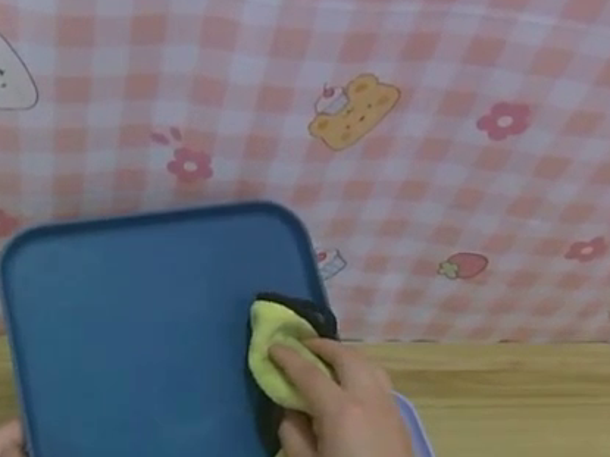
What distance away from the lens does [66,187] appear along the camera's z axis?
0.53 metres

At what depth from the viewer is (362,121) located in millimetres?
550

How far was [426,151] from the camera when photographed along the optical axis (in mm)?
592

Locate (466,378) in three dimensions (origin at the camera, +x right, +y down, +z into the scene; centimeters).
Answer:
(15.4, 16.4, 75.4)

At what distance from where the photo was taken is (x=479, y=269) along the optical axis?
689 millimetres

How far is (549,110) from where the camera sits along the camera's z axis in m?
0.57

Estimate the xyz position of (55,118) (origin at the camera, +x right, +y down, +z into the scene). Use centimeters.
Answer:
(-17.0, -8.4, 48.2)

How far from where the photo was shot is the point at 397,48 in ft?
1.68

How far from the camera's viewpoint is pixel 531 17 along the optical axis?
1.697ft

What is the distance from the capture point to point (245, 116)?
1.705ft

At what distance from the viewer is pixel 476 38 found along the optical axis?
524mm

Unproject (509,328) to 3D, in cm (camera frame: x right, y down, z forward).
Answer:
(19.8, 11.1, 77.2)
